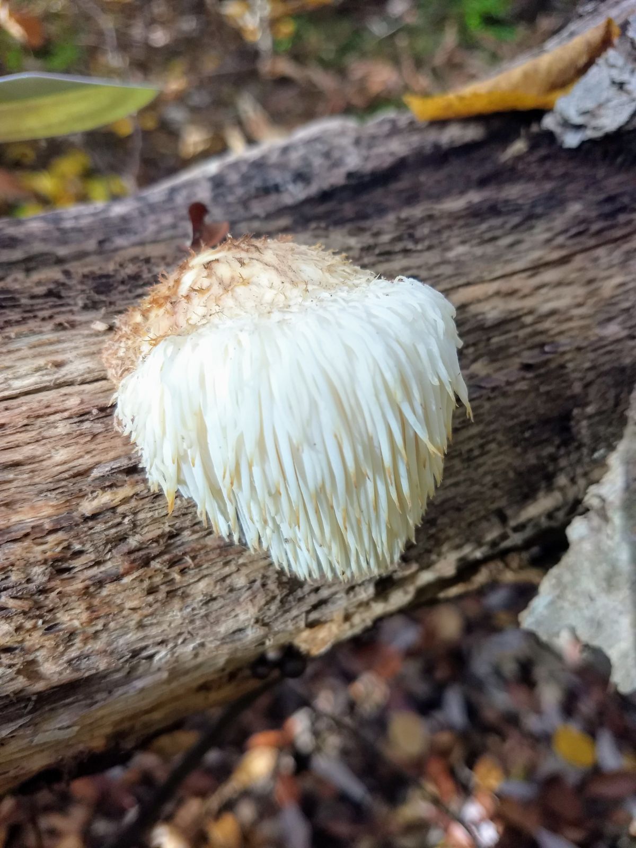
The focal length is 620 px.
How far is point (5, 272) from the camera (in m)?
0.268
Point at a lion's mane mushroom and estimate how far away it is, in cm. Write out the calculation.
Position in the image: (292, 400)
Endpoints: (142, 301), (432, 492)
Size in the image = sqrt((432 - 142)^2 + (492 - 301)^2) = 347 px
Actual size: about 9.8 cm
Depth = focal length * actual size / size in the image = 620 * 9.8 / 347 = 17.5 cm
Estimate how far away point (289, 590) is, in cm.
24.5
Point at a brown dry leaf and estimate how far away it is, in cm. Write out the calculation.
Position in the image: (521, 80)
Endpoints: (420, 120), (618, 35)
Size in the image = sqrt((618 - 420)^2 + (120 - 35)^2) = 215 px
Actual size: about 10.1 cm
Depth = focal length * actual size / size in the image = 620 * 10.1 / 215 = 29.1 cm
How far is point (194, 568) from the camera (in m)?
0.227
